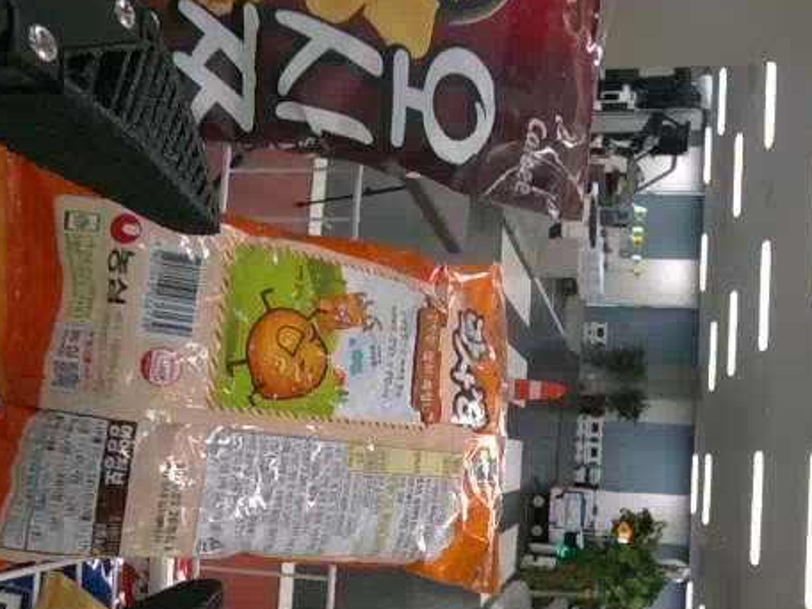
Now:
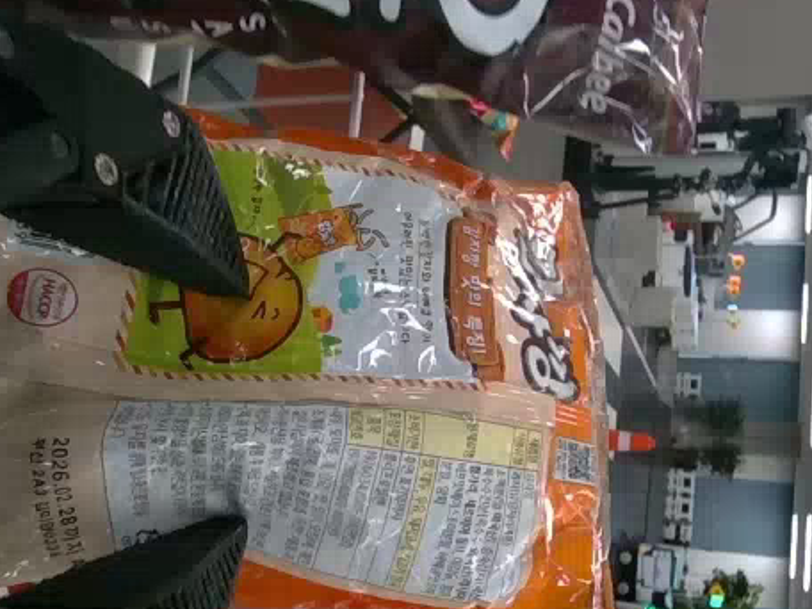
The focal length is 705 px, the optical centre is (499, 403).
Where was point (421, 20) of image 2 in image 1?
[415, 145]
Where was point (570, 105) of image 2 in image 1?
[507, 190]
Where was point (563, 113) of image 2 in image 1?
[502, 194]
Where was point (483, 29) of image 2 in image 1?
[453, 149]
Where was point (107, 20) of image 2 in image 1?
[215, 142]
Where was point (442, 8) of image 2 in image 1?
[428, 138]
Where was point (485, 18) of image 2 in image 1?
[454, 142]
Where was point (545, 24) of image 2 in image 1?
[491, 142]
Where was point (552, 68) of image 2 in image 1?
[495, 168]
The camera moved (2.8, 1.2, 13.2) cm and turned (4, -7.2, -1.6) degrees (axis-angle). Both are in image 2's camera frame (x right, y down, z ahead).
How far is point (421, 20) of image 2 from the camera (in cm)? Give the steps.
Same point in image 1: (415, 145)
Lens distortion: small
Without the rotation = (415, 145) rotated by (-4, 7.2, 1.6) degrees = (511, 200)
Parallax in y = 200 - 20 = 180 px
Pixels from centre = 200 - 403 = -203 px
Depth = (focal length * move down - pixels from centre * move ahead) / parallax = (705 * 1.2 - (-203) * 13.2) / 180 = (846 - (-2679.6)) / 180 = 3525.6 / 180 = 19.6 cm
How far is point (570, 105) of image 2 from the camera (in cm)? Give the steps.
Same point in image 1: (507, 190)
Lens distortion: small
Without the rotation = (507, 190) rotated by (-4, 7.2, 1.6) degrees = (600, 242)
Parallax in y = 242 - 105 = 137 px
Pixels from centre = 242 - 403 = -161 px
Depth = (focal length * move down - pixels from centre * move ahead) / parallax = (705 * 1.2 - (-161) * 13.2) / 137 = (846 - (-2125.2)) / 137 = 2971.2 / 137 = 21.7 cm
